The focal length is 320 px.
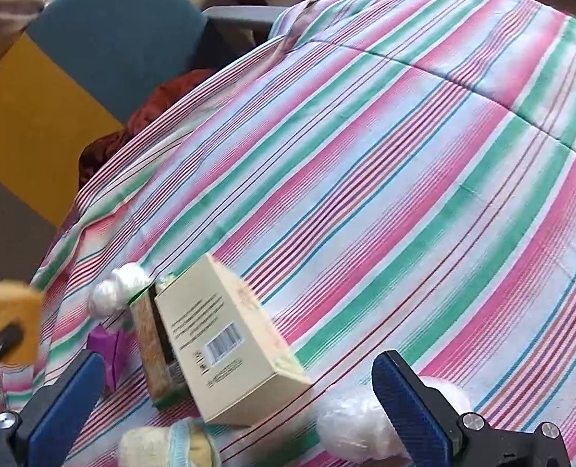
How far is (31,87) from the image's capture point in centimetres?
58.2

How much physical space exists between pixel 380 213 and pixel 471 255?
0.071 meters

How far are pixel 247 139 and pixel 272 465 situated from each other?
292 millimetres

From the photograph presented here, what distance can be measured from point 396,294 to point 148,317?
0.187m

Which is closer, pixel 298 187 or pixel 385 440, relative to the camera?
pixel 385 440

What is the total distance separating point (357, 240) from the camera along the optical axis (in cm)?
21.5

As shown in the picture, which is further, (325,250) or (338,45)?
(338,45)

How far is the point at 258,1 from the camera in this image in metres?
0.927

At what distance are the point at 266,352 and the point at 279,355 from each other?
0.73 inches

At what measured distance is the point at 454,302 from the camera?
16.6 centimetres

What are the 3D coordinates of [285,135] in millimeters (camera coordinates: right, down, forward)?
(0, -95, 300)

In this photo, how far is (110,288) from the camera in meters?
0.255

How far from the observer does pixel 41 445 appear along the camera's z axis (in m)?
0.051

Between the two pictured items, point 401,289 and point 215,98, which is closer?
point 401,289

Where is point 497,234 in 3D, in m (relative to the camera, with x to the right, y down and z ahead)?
(0.134, -0.002, 0.172)

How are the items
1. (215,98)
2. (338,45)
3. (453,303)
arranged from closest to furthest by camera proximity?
(453,303), (338,45), (215,98)

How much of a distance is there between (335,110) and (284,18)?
316mm

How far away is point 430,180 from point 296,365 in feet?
0.505

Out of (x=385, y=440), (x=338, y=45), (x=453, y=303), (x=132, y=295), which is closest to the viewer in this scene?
(x=385, y=440)

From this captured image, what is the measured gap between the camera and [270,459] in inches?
6.28

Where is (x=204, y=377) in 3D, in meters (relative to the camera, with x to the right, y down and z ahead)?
(-0.043, 0.077, 0.154)

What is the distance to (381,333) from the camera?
0.177 meters

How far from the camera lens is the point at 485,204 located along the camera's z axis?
0.184m
